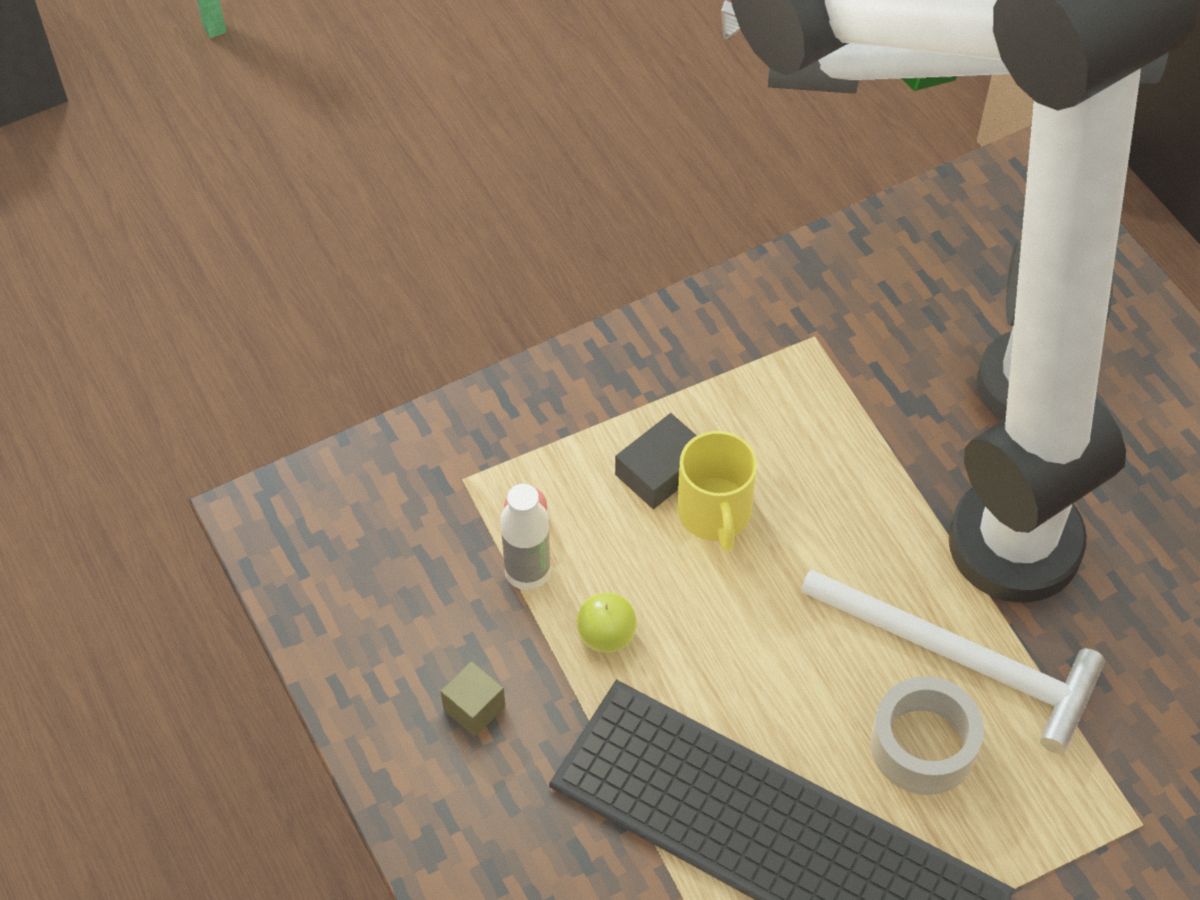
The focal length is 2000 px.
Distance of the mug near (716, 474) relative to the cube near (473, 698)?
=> 0.37 metres
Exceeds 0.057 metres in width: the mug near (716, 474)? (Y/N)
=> Y
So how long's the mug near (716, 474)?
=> 0.11 metres
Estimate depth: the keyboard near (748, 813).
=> 1.92 metres
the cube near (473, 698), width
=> 0.05 metres
